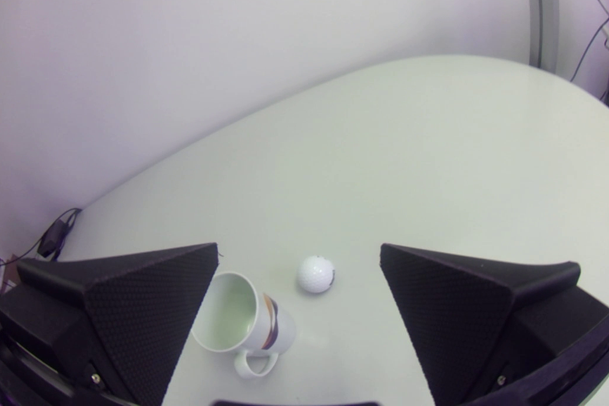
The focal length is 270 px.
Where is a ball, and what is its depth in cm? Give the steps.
Pixel: (316, 273)
Edges: (297, 275), (334, 275)
Span in pixels = 334 − 297 = 37 px
Real span ≈ 4.0 cm
Depth = focal length × real span ÷ span in pixels = 270 × 4.0 ÷ 37 = 29.2 cm
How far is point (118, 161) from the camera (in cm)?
68.6
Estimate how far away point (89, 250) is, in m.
0.60
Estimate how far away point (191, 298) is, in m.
0.08
